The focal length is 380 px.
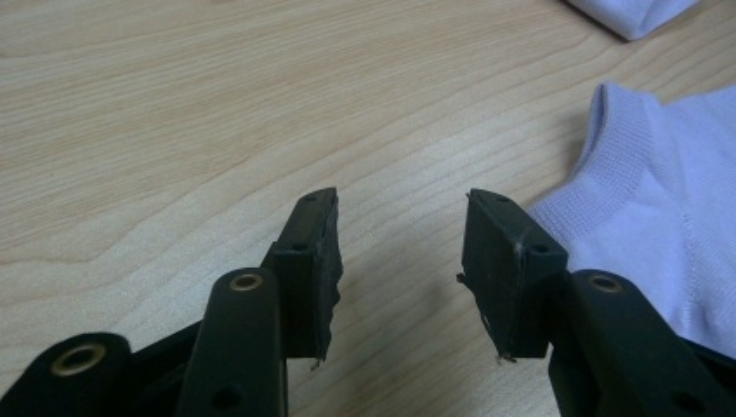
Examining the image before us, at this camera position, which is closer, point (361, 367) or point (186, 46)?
point (361, 367)

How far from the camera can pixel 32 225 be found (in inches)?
4.85

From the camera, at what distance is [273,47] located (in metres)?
0.16

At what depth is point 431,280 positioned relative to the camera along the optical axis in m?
0.12

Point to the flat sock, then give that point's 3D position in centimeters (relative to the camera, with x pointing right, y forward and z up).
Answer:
(660, 228), at (10.1, 12.8, -0.7)

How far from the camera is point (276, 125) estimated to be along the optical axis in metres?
0.14

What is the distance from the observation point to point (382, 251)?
12.3 centimetres

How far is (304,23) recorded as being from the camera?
0.17 meters

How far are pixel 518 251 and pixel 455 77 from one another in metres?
0.11

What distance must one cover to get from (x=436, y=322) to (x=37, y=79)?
0.18m

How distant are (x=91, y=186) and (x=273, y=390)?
121 millimetres

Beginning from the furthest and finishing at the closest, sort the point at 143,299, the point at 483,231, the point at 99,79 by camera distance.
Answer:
the point at 99,79, the point at 143,299, the point at 483,231

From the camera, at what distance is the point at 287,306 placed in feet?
0.24

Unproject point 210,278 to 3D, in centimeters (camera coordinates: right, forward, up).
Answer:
(-4.8, 11.7, -2.2)

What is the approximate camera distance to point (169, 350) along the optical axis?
0.207ft

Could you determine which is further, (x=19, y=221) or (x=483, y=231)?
(x=19, y=221)

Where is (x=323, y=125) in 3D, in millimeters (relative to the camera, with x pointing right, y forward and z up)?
(-16, 145, 31)

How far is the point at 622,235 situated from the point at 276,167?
4.80 inches
